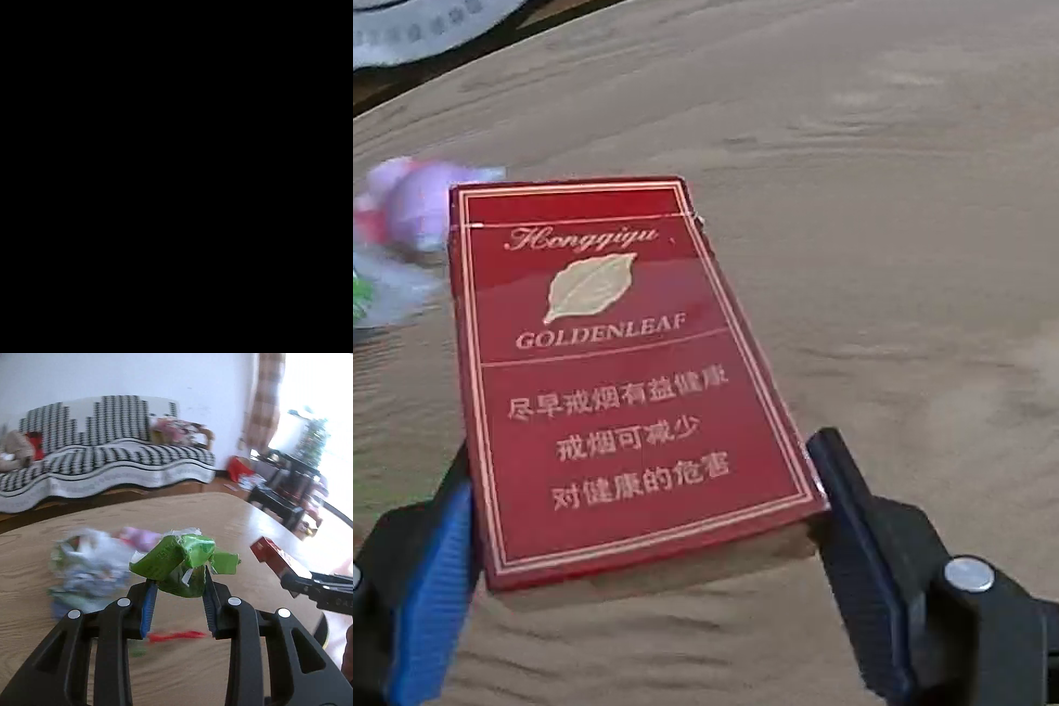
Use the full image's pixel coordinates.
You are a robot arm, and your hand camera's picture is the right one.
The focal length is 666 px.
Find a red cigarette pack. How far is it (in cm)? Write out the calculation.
Position in the image: (613, 377)
Edge pixels: (459, 393), (756, 348)
Size in pixels = √((756 − 459)² + (393 − 348)²) = 300 px
True size ≈ 5.4 cm
Distance = focal length × true size / size in pixels = 666 × 5.4 / 300 = 12.0 cm
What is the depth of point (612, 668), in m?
0.18
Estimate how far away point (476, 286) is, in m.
0.12
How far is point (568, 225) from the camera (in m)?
0.14
